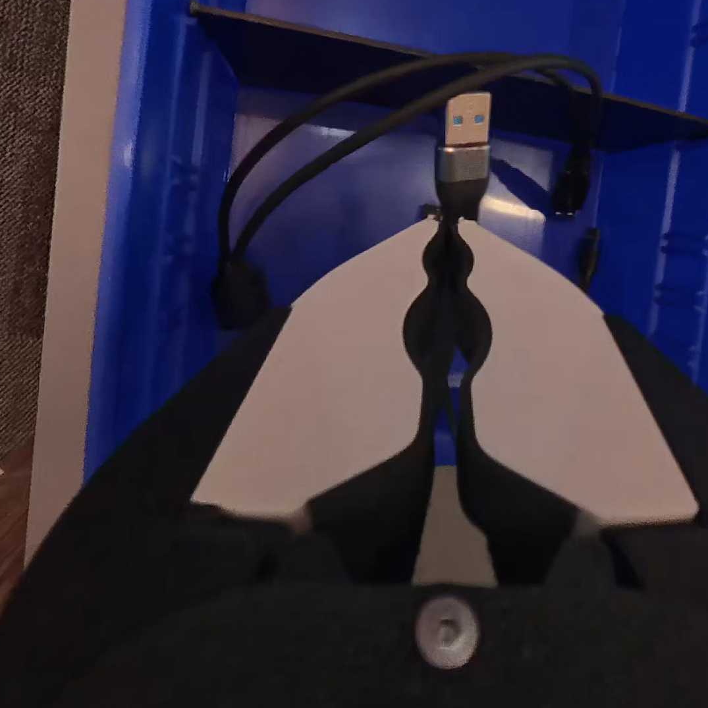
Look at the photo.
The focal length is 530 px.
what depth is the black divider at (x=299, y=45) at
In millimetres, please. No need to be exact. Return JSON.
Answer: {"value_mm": 162}
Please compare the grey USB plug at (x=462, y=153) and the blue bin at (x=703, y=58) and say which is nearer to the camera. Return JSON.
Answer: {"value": "grey USB plug"}
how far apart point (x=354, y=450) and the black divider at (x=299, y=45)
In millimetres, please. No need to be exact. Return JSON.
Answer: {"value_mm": 144}
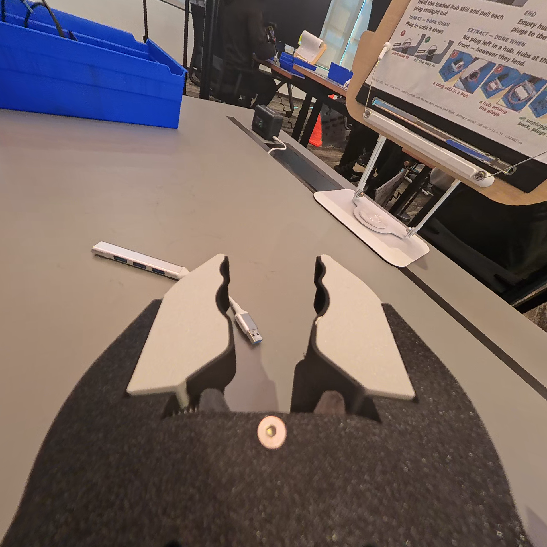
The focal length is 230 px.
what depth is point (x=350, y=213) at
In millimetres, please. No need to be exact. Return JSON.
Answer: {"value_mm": 464}
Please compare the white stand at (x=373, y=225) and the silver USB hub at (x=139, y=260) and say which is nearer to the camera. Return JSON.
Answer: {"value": "silver USB hub"}
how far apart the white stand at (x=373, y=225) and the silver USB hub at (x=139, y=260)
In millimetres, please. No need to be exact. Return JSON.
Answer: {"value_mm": 400}
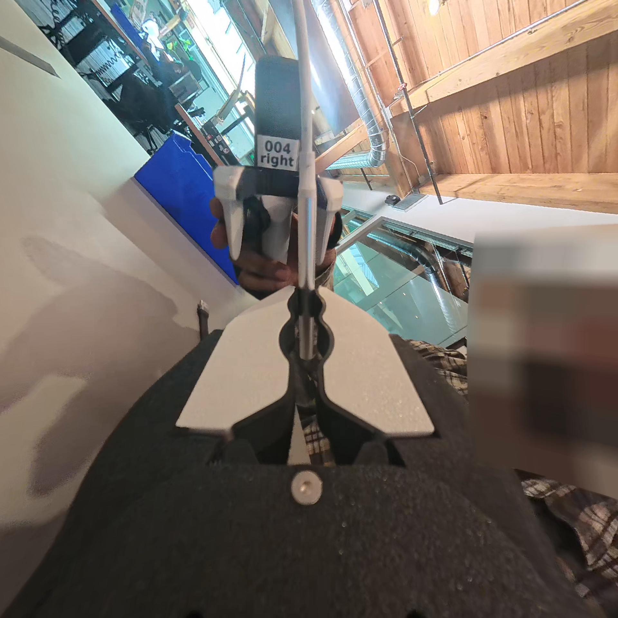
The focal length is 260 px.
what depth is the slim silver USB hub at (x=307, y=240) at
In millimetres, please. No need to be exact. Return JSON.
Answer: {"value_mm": 111}
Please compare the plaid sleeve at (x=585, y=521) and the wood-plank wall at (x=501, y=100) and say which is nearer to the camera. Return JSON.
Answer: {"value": "plaid sleeve"}
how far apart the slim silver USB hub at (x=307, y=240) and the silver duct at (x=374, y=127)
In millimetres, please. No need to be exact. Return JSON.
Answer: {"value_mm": 4266}
